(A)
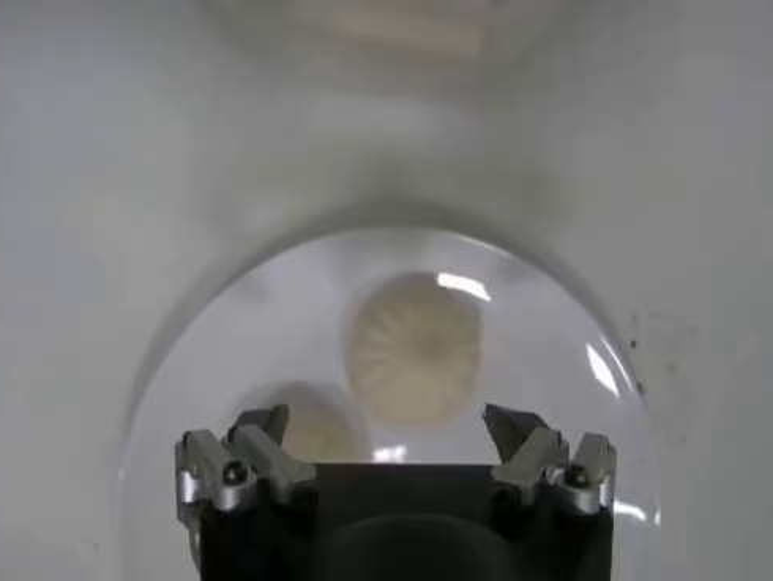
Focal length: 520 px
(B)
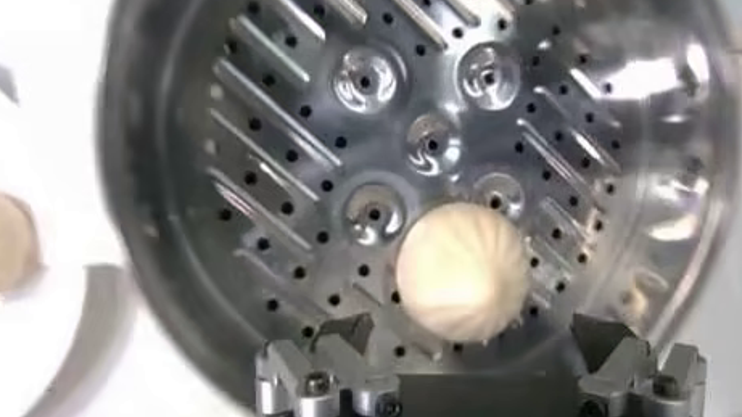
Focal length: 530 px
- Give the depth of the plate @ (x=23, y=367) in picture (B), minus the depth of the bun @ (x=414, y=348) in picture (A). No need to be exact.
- 58 mm
